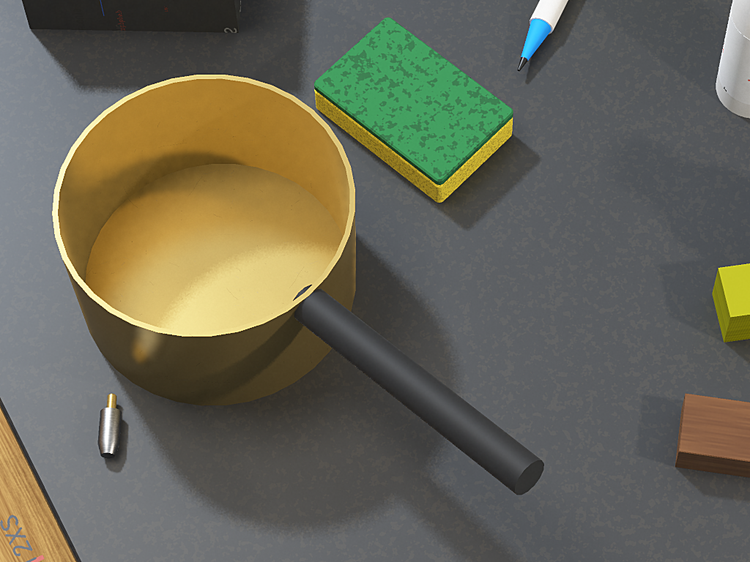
- How far does the camera sit from the sponge at 414,109?
- 1.34 m
- Can you estimate how far the pot at 233,249 is from the sponge at 414,109?
- 0.14 m
- What's the z-distance of the surface at 409,88 from the camera?
- 1.35 m
